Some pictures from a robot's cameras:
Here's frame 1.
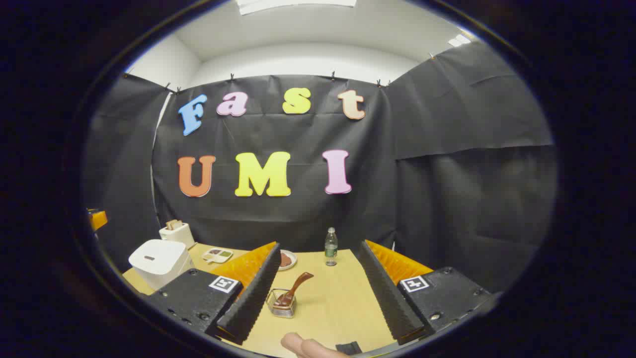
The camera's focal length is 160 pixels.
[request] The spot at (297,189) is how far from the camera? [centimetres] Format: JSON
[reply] {"value_cm": 97.4}
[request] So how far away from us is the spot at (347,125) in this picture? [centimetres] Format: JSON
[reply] {"value_cm": 102.4}
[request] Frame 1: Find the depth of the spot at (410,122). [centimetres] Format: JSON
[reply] {"value_cm": 85.6}
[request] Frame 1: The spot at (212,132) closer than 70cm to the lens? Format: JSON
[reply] {"value": false}
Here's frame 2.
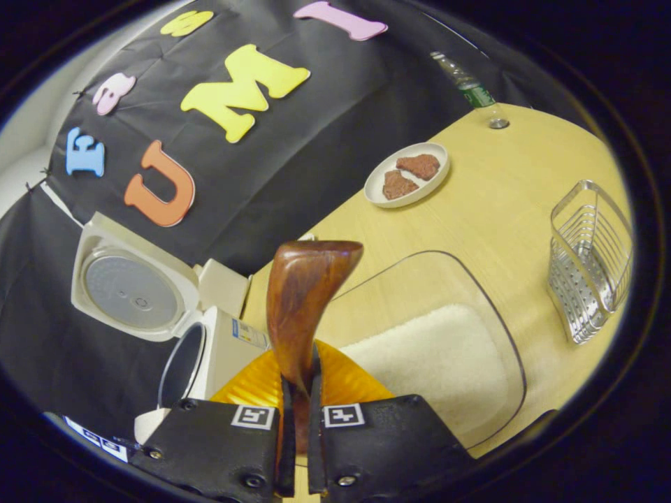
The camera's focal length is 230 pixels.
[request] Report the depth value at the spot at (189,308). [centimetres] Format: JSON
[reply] {"value_cm": 28.3}
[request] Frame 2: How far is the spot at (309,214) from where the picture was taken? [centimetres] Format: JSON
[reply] {"value_cm": 68.5}
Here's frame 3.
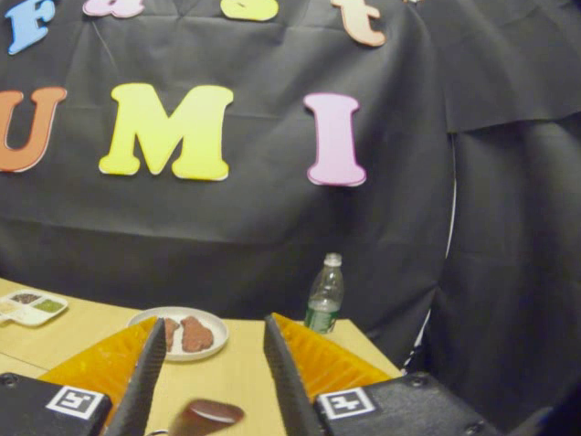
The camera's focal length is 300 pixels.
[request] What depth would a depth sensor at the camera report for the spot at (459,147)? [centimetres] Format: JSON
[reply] {"value_cm": 84.5}
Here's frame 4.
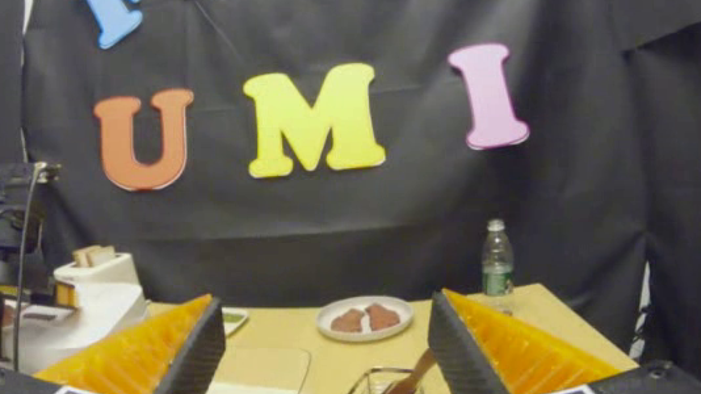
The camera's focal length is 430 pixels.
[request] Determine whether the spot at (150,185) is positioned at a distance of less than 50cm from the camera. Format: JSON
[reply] {"value": false}
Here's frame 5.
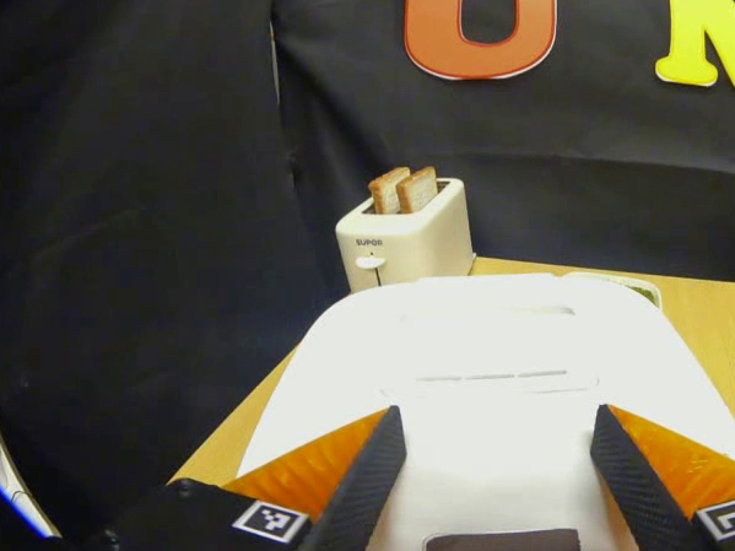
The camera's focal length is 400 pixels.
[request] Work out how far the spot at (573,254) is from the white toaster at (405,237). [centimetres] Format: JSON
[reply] {"value_cm": 40.1}
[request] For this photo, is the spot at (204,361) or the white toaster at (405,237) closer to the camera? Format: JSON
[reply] {"value": "white toaster at (405,237)"}
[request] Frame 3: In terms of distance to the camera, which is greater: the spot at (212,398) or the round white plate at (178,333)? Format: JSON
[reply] {"value": "round white plate at (178,333)"}
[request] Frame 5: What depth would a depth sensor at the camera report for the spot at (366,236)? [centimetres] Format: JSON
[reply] {"value_cm": 45.8}
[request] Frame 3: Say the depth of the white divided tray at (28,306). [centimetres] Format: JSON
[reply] {"value_cm": 42.7}
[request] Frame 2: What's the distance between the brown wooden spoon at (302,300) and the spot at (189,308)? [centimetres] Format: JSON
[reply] {"value_cm": 30.7}
